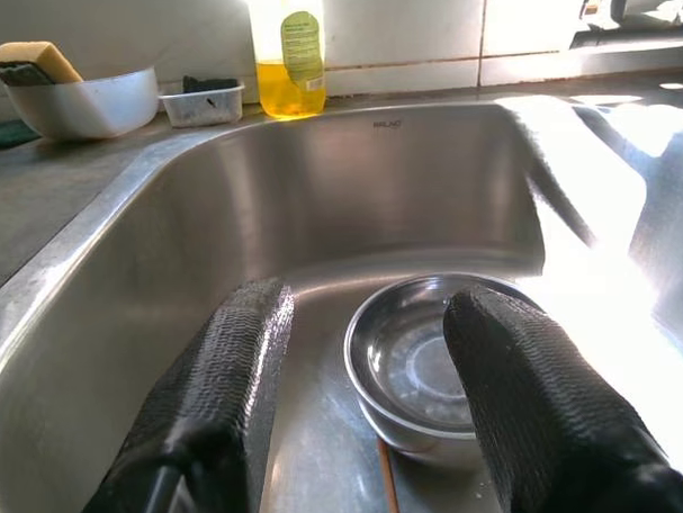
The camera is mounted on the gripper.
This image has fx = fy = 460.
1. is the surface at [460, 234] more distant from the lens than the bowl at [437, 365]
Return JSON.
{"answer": true}
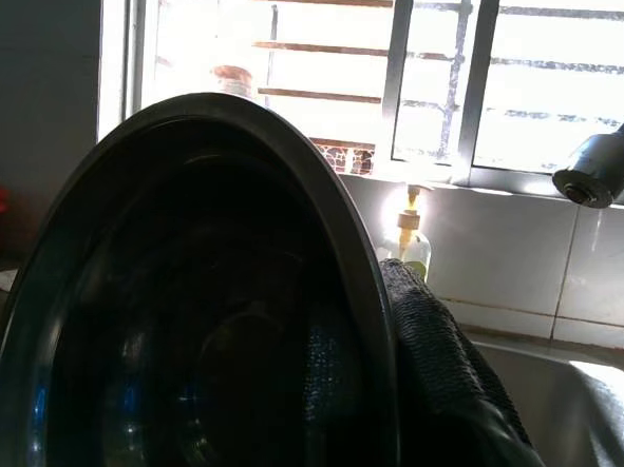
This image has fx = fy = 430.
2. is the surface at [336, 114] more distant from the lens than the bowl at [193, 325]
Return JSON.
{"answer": true}
